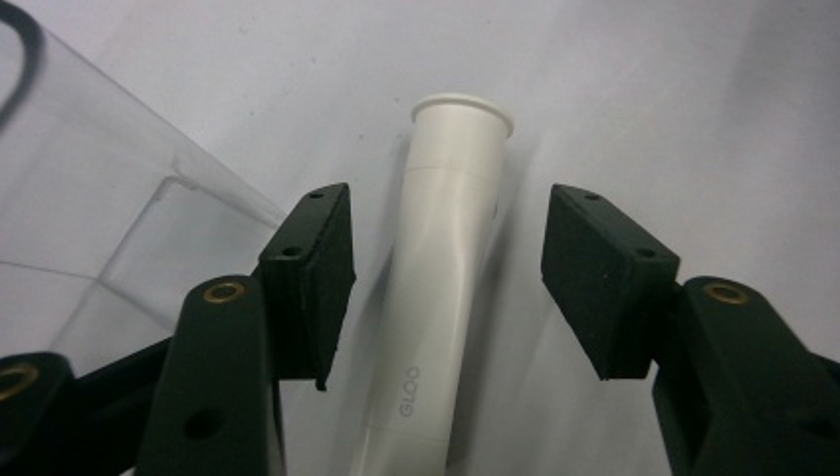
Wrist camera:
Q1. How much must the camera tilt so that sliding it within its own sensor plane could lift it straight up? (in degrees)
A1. 76 degrees

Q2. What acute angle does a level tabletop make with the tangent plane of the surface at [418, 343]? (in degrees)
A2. 5 degrees

